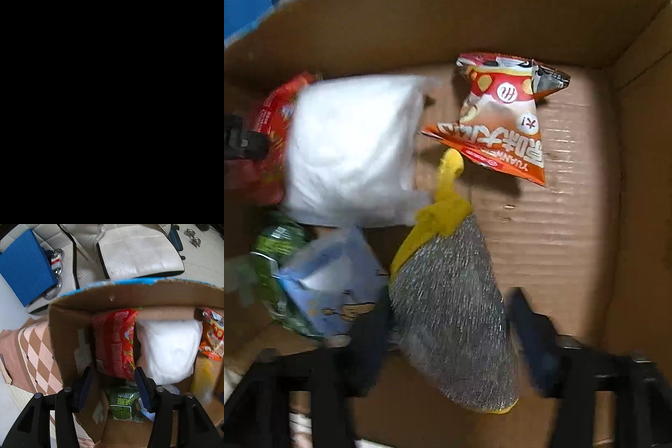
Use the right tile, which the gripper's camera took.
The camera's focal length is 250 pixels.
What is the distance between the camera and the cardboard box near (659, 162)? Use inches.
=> 4.4 in.
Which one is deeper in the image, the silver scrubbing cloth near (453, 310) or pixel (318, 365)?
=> The silver scrubbing cloth near (453, 310).
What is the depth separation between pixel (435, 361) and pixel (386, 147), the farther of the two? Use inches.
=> 1.3 in.
